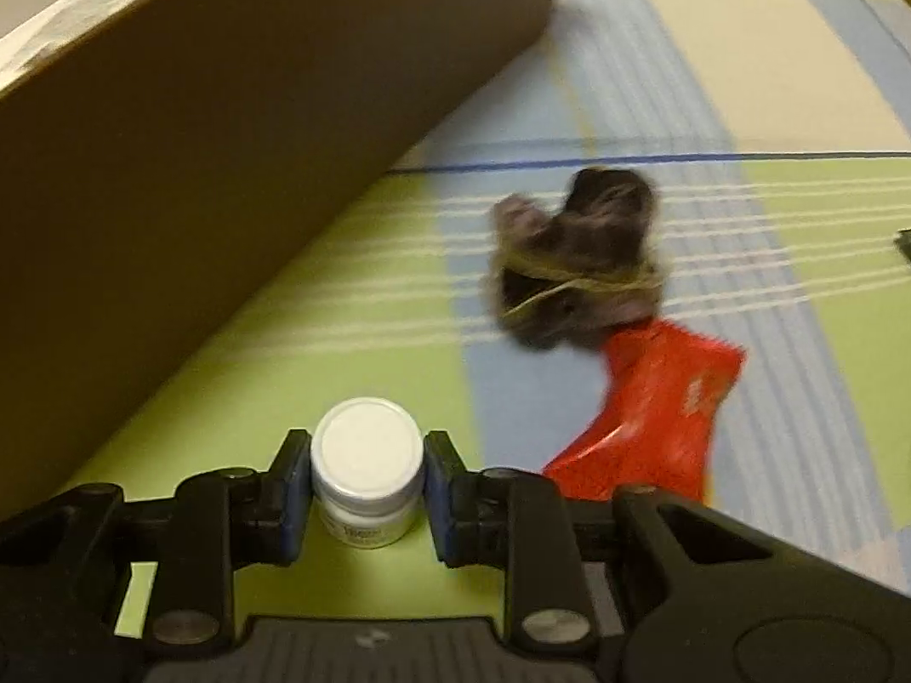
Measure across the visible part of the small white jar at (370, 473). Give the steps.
Actual span: about 2.2 cm
Edge pixels: (312, 473), (421, 473)
Apparent span = 421 - 312 = 109 px
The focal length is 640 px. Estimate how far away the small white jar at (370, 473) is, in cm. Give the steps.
Depth = focal length * actual span / apparent span = 640 * 2.2 / 109 = 12.9 cm
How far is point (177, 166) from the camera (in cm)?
14.0
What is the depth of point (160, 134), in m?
0.130
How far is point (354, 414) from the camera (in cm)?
13.3
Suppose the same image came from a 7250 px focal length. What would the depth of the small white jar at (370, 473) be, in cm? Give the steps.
Depth = focal length * actual span / apparent span = 7250 * 2.2 / 109 = 146.3 cm
